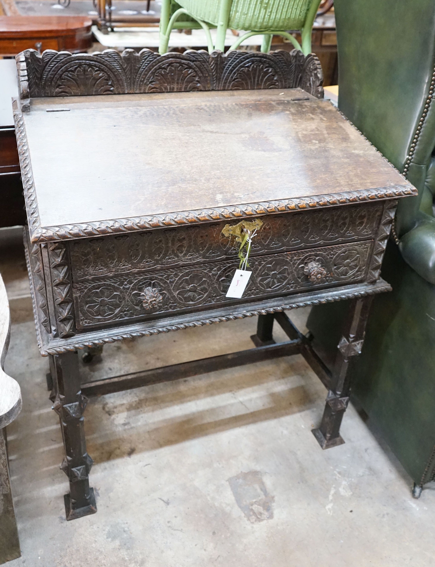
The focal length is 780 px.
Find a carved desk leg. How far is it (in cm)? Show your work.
Location: (72, 434)
Opposite edges: (64, 354), (81, 515)
Span in the image = sqrt((81 - 64)**2 + (515 - 354)**2) = 162 px
Physical span ~ 36.2 cm
Distance = focal length * physical span / span in the image = 780 * 36.2 / 162 = 174.3 cm
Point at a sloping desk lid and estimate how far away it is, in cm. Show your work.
Location: (189, 160)
Opposite edges: (21, 165), (379, 154)
Span in the image = sqrt((379 - 21)**2 + (165 - 154)**2) = 358 px
Physical span ~ 75.3 cm
Distance = focal length * physical span / span in the image = 780 * 75.3 / 358 = 164.1 cm
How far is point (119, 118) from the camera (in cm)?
174.0
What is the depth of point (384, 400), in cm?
204.0
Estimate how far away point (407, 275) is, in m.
1.874
